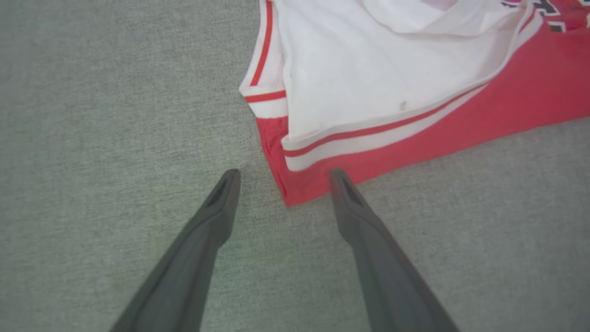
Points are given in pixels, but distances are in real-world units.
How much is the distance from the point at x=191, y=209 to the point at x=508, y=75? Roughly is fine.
Between the point at x=191, y=209 and the point at x=508, y=75, the distance is 19 centimetres.
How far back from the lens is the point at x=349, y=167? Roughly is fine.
From the lens, the point at x=349, y=167 is about 12 centimetres away.
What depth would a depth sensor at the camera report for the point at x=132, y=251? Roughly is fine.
The distance from the camera to the point at x=132, y=251 is 12 centimetres.
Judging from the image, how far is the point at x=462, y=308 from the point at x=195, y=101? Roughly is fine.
A string stretched from the point at x=462, y=308 to the point at x=195, y=101 would measure 18 centimetres.
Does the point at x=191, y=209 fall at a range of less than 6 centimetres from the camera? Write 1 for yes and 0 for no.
0
